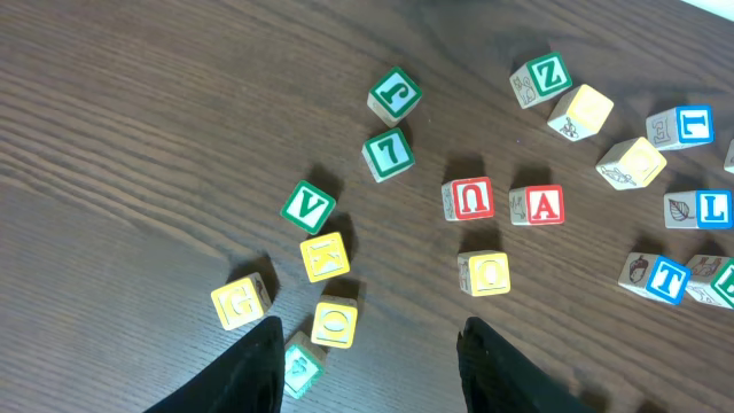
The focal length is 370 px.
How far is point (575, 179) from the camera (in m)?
0.316
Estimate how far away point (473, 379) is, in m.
0.084
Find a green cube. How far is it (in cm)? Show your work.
Location: (310, 205)
Edges: (291, 196), (326, 218)
Size in pixels = sqrt((326 - 291)^2 + (218 - 196)^2) = 41 px
Real size: about 3.0 cm
Depth = focal length * real size / size in pixels = 370 * 3.0 / 41 = 27.1 cm
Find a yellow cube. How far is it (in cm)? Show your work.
Location: (322, 248)
Edges: (318, 236), (330, 277)
Size in pixels = sqrt((330 - 318)^2 + (277 - 236)^2) = 43 px
Real size: about 3.0 cm
Depth = focal length * real size / size in pixels = 370 * 3.0 / 43 = 25.8 cm
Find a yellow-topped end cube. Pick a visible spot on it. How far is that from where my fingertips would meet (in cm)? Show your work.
Where the fingertips would meet: at (365, 338), depth: about 9.5 cm
Yellow-topped end cube: at (335, 320), depth: about 26.8 cm
Ahead = object depth - fingertip depth = 26.8 - 9.5 = 17.3 cm
Right of the fingertips: about -2.3 cm
Down from the fingertips: about 4.8 cm
Straight-line distance = sqrt(ahead^2 + right^2 + down^2) = sqrt(17.3^2 + (-2.3)^2 + 4.8^2) = 18.1 cm
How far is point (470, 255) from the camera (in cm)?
28.3
